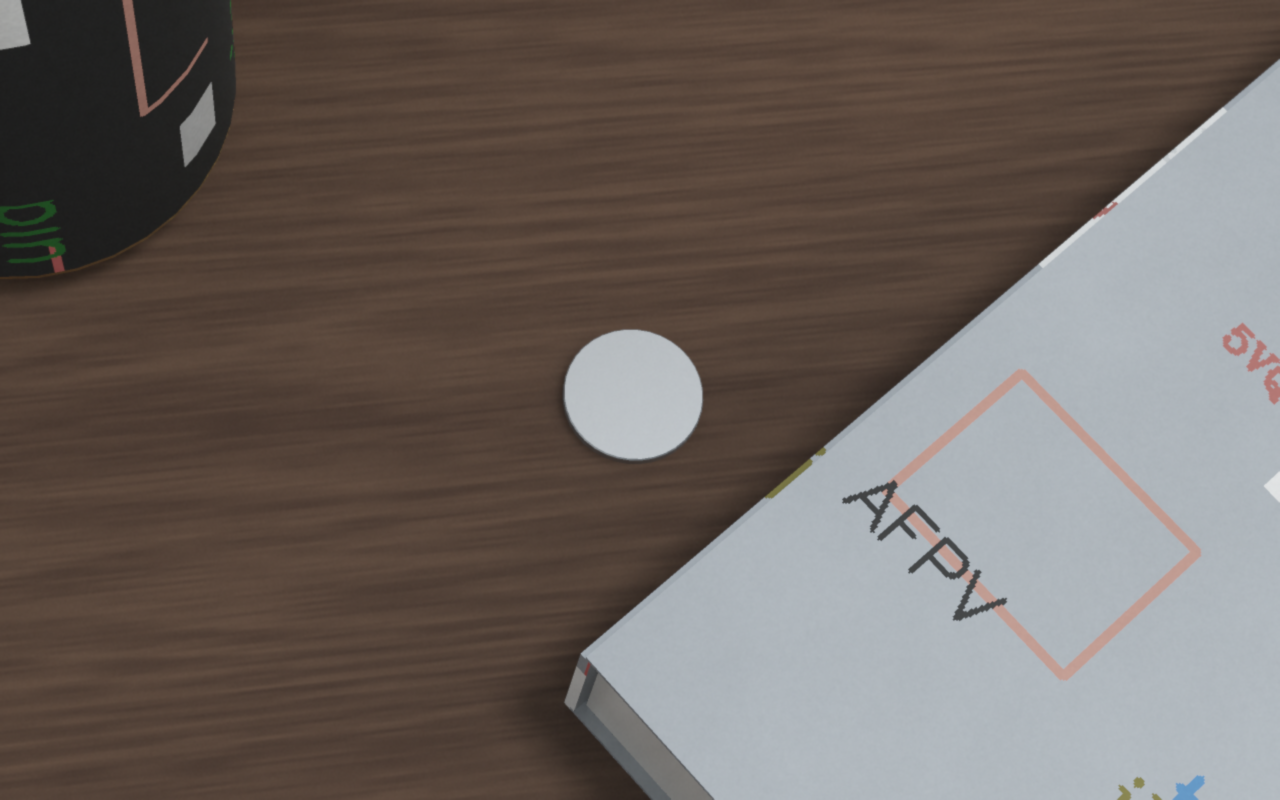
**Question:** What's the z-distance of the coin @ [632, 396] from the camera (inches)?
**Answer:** approximately 15.4 inches

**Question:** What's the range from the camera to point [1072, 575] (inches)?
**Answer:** approximately 14.2 inches

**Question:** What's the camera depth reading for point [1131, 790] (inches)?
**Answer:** approximately 13.8 inches

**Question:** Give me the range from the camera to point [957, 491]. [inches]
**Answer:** approximately 14.3 inches

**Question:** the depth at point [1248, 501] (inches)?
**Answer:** approximately 14.5 inches

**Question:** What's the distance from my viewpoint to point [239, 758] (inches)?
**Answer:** approximately 14.5 inches

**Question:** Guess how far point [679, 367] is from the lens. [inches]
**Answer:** approximately 15.5 inches

